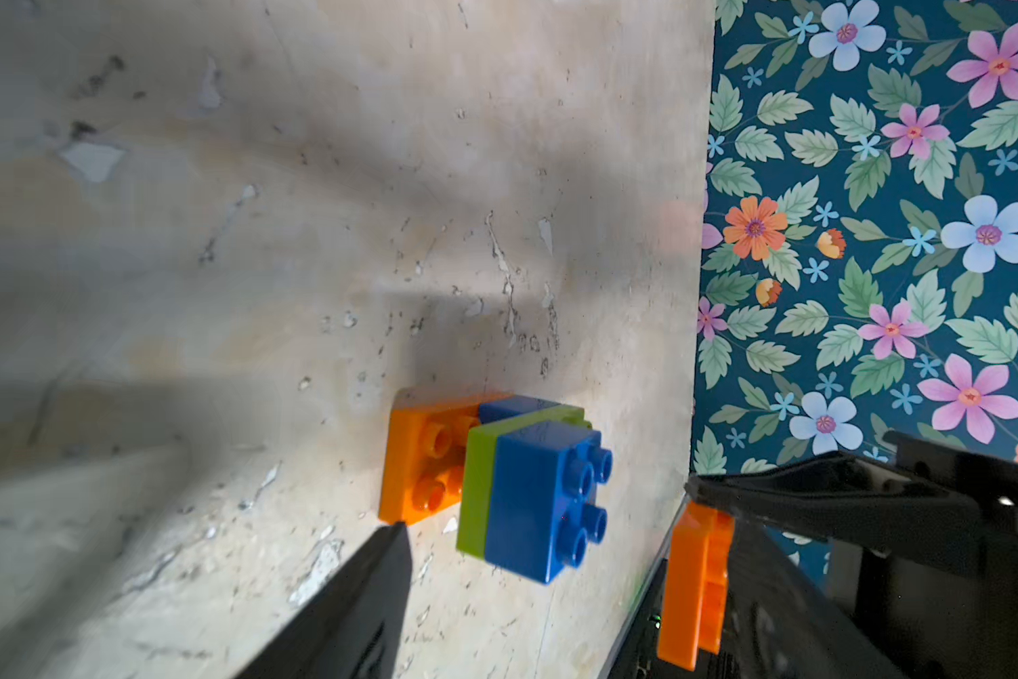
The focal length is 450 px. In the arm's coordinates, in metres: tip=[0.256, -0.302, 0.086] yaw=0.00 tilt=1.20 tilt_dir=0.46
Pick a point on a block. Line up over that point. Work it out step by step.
Block: at (546, 522)
Going straight down, the gripper lands at: (332, 482)
Error right in the image ≈ 0.016 m
Error up in the image ≈ -0.006 m
Image right, in the arm's axes = (cos(yaw), sin(yaw)) = (cos(0.00), sin(0.00)) = (1.000, 0.000)
Image up, in the arm's axes = (-sin(yaw), cos(yaw)) = (0.000, 1.000)
Move = error right × image right + error up × image up = 0.016 × (1.000, 0.000) + (-0.006) × (0.000, 1.000) = (0.016, -0.006) m
New position = tip + move = (0.256, -0.302) + (0.016, -0.006) = (0.272, -0.308) m
Length of the move = √(0.016² + (-0.006)²) = 0.017 m
Lined up before the move (within 0.02 m)? 0.017 < 0.02, so yes
